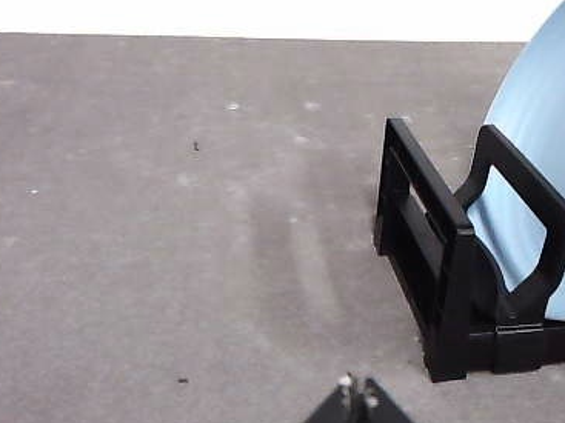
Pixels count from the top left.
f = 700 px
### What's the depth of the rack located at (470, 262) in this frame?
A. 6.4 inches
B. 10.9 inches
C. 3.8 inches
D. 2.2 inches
B

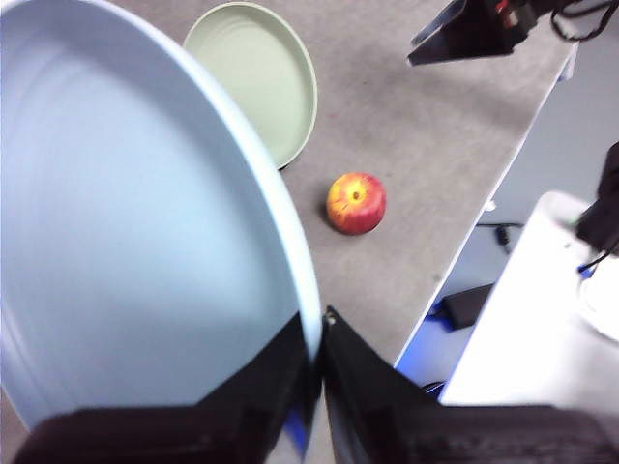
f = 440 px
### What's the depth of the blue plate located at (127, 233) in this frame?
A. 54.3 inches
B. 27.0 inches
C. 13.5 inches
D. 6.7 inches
D

